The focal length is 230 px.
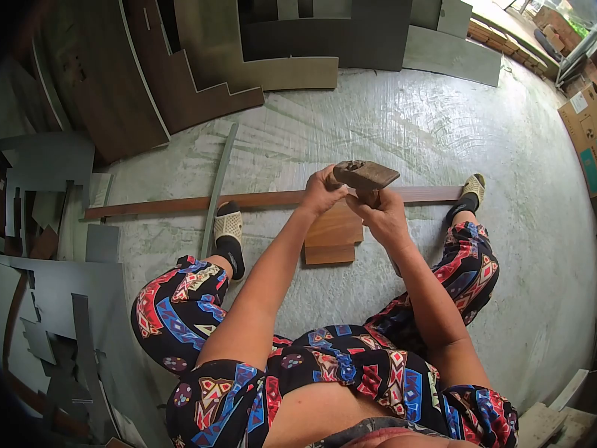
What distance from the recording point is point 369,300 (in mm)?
626

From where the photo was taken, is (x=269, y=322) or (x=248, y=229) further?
(x=248, y=229)

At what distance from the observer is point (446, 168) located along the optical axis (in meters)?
0.699

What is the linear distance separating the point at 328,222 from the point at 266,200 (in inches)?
7.55

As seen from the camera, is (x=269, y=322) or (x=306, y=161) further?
(x=306, y=161)

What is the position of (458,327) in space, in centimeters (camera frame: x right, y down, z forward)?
(24.3, 16.5, 26.4)

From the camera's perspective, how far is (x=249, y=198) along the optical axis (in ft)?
2.161

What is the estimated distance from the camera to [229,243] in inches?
23.99

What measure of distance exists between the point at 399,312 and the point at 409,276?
138mm

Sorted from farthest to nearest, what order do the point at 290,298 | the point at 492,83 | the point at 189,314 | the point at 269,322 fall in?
the point at 492,83 > the point at 290,298 > the point at 269,322 > the point at 189,314

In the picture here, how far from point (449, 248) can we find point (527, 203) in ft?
2.615

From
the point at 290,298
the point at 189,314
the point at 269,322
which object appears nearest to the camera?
the point at 189,314

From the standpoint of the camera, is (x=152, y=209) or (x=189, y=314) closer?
(x=189, y=314)

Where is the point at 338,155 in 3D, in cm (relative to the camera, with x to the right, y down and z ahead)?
(12.5, -22.0, 70.7)

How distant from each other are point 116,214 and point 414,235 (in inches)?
43.40

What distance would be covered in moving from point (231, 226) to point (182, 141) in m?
0.419

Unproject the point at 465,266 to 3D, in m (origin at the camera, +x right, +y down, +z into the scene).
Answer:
(0.292, 0.081, 0.323)

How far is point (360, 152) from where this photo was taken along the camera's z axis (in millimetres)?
709

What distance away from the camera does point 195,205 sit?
27.14 inches

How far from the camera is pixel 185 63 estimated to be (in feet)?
1.921

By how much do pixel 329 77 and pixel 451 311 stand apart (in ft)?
2.655

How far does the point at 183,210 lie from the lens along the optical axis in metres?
0.695

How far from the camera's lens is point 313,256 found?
0.634 meters
